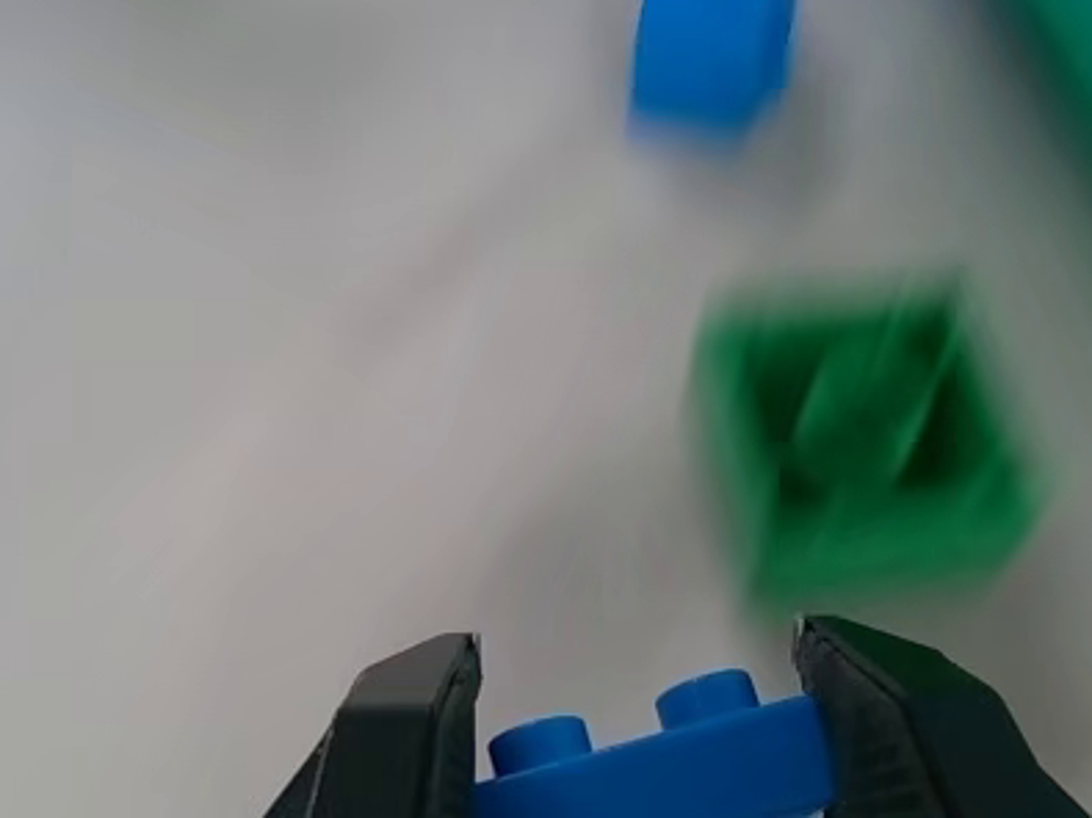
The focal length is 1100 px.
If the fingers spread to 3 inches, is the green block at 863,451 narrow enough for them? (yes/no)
yes

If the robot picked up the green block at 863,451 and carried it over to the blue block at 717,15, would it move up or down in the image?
up

